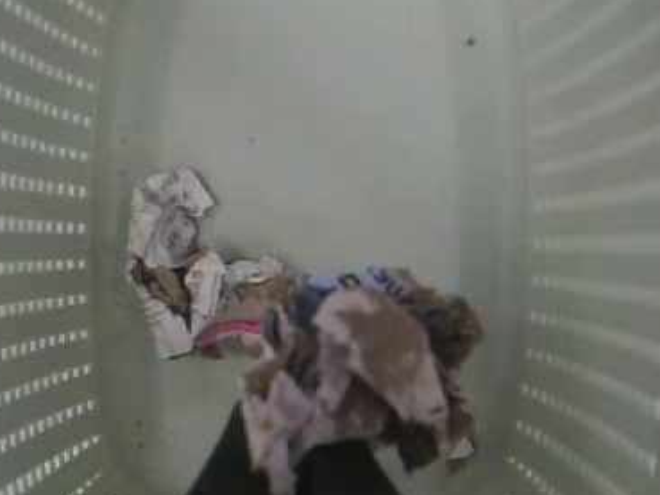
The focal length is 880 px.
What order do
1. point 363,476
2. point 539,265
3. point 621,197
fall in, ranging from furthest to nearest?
point 539,265 > point 621,197 > point 363,476

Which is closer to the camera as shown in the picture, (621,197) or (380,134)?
(621,197)

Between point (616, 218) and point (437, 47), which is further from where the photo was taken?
point (437, 47)

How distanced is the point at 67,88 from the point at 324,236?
0.284 ft

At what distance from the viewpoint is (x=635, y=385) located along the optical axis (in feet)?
0.630

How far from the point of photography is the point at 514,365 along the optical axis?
25.7 cm

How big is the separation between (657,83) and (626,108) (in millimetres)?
16

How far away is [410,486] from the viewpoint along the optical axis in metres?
0.263

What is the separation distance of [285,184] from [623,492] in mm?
128

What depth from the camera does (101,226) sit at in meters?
0.264

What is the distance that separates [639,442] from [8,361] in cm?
15.0

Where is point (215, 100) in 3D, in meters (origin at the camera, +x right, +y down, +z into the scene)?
(-0.035, -0.045, 0.267)

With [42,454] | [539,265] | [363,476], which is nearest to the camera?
[363,476]

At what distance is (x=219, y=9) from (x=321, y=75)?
0.037 meters

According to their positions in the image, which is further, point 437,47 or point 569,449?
point 437,47

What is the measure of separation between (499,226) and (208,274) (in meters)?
0.087

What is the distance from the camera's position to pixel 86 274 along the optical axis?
260mm

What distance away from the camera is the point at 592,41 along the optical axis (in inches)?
8.50

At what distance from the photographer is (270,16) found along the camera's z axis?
26.6 centimetres

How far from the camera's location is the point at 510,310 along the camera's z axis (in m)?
0.259

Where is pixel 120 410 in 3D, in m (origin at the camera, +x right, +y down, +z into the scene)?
(-0.064, 0.050, 0.265)

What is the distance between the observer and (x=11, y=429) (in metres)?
0.218

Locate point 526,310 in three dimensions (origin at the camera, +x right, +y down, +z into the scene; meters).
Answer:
(0.056, 0.018, 0.255)
